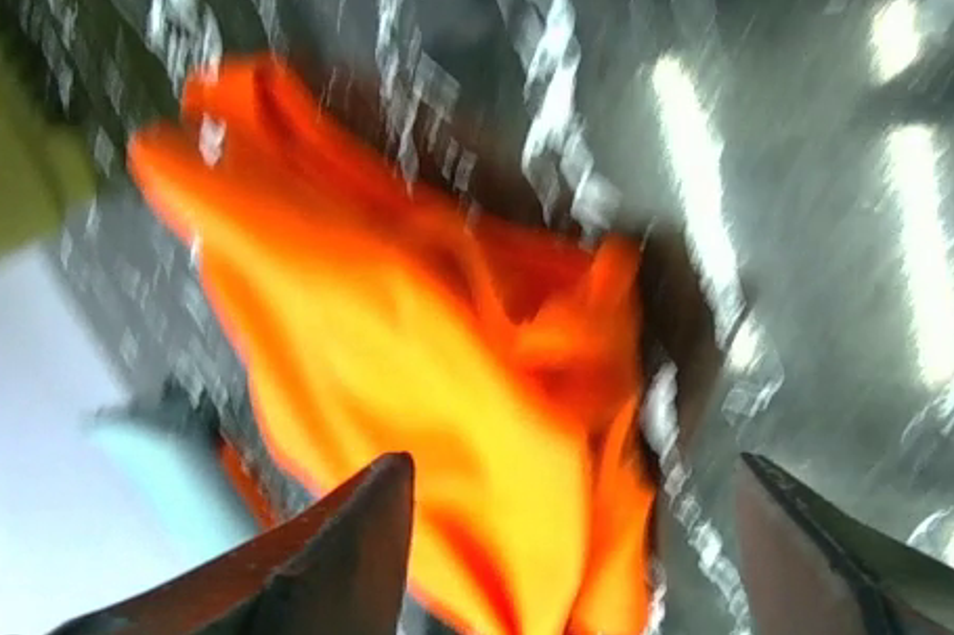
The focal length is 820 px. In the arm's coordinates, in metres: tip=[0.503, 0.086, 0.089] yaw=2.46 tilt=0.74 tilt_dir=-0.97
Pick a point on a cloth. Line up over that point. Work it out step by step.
Cloth: pixel (397, 319)
Where the gripper would land: (789, 282)
Gap right in the image ~ -0.103 m
Gap up in the image ~ -0.036 m
Image right, in the arm's axes = (cos(yaw), sin(yaw)) = (cos(2.46), sin(2.46)) = (-0.777, 0.630)
Image up, in the arm's axes = (-sin(yaw), cos(yaw)) = (-0.630, -0.777)
Move = gap right * image right + gap up * image up = -0.103 * (-0.777, 0.630) + (-0.036) * (-0.630, -0.777) = (0.103, -0.037) m
New position = tip + move = (0.503, 0.086) + (0.103, -0.037) = (0.606, 0.049) m
Length of the move = sqrt(0.103**2 + (-0.037)**2) = 0.109 m
Lined up before the move (within 0.02 m)? 0.109 >= 0.02, so no
